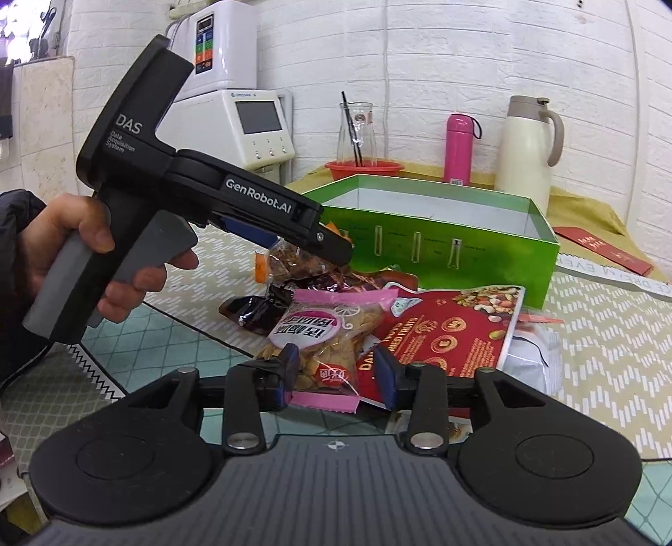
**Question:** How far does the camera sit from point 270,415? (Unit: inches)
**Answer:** 6.5 in.

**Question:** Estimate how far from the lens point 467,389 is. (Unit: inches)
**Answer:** 3.2 in.

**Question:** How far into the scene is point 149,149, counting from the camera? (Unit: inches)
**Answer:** 5.2 in.

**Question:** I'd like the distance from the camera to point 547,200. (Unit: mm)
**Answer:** 549 mm.

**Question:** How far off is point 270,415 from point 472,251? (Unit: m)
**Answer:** 0.207 m.

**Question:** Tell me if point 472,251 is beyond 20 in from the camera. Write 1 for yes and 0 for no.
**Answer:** 0

